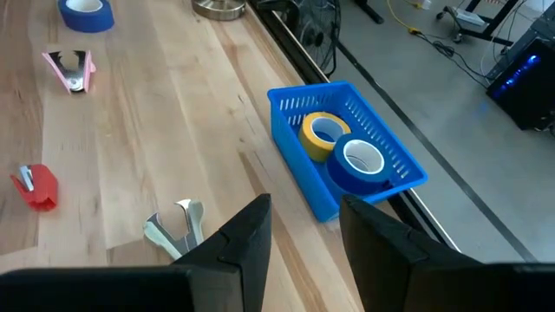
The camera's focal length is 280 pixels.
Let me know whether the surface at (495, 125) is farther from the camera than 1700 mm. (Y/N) Y
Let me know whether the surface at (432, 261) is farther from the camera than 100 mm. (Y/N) N
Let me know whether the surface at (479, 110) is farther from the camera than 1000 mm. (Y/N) Y
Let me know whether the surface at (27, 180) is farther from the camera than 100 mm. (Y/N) Y
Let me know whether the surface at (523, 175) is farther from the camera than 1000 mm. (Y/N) Y
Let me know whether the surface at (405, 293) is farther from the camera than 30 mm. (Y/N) Y
